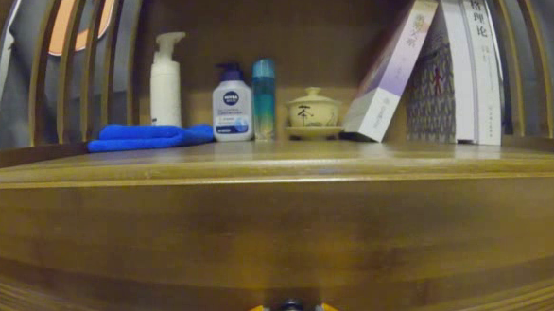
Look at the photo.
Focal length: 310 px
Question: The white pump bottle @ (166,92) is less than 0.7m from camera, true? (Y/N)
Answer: Y

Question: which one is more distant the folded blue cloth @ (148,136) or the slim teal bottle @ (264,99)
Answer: My answer is the slim teal bottle.

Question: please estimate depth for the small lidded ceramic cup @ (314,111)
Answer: Approximately 40.4cm.

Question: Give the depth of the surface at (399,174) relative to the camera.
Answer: 13.0cm, roughly.

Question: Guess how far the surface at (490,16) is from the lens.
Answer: That's 28.3cm.

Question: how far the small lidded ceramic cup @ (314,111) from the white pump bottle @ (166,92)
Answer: Estimated: 21.2cm.

